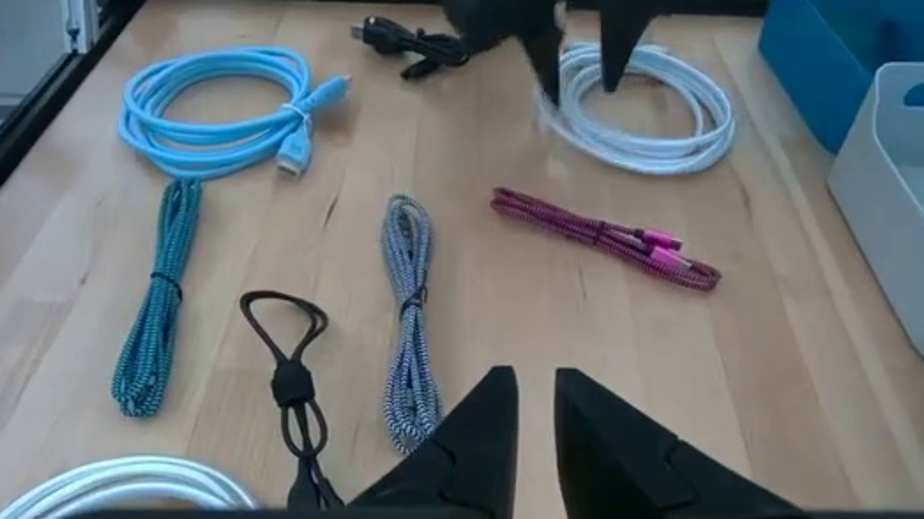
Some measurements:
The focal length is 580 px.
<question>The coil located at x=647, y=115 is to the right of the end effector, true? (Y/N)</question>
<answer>Y.</answer>
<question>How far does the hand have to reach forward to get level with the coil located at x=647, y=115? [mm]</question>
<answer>Approximately 387 millimetres.</answer>
